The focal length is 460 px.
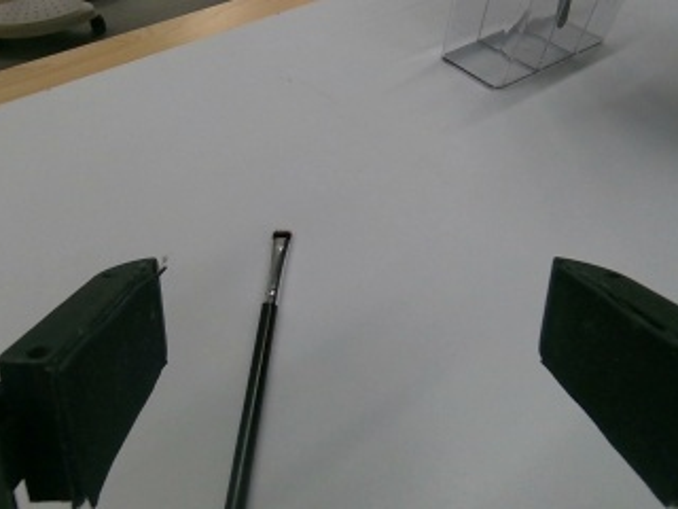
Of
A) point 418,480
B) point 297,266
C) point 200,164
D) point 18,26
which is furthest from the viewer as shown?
point 18,26

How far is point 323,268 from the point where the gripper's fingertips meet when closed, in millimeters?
118

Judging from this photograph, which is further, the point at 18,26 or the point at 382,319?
the point at 18,26

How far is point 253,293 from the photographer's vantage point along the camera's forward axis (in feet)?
0.72

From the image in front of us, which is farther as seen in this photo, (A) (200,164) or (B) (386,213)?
(A) (200,164)

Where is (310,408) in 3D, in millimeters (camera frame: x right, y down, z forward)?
(-12, 62, 186)

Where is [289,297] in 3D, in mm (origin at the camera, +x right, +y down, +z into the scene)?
(-24, 21, 219)

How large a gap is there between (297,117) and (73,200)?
0.15 m

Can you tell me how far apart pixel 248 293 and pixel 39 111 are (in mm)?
224

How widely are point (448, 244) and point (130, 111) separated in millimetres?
233

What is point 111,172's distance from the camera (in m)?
0.27

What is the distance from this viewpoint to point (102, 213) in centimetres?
25.0

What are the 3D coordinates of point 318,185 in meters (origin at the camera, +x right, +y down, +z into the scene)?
(-0.012, -0.040, 0.268)

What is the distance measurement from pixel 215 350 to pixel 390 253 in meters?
0.10

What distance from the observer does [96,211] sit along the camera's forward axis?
0.823 ft

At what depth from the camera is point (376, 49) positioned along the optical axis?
367 millimetres

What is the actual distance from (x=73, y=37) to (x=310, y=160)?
1.75m

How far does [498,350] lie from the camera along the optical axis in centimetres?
20.6

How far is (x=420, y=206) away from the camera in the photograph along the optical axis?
26.0 centimetres

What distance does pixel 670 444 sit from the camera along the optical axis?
0.236 ft

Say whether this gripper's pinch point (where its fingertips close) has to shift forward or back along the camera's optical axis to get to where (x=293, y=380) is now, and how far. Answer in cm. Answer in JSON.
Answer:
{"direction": "forward", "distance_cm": 7.9}

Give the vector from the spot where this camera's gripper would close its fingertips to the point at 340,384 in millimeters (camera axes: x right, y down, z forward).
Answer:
(-1, 47, 79)

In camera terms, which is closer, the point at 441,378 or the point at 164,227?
the point at 441,378

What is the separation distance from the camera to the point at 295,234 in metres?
0.24

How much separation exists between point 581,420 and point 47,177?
30.6 cm

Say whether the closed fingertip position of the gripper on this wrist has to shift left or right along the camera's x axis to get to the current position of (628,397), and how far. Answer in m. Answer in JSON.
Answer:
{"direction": "right", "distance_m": 0.047}

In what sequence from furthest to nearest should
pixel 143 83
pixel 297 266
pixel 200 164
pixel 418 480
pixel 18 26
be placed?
pixel 18 26 → pixel 143 83 → pixel 200 164 → pixel 297 266 → pixel 418 480
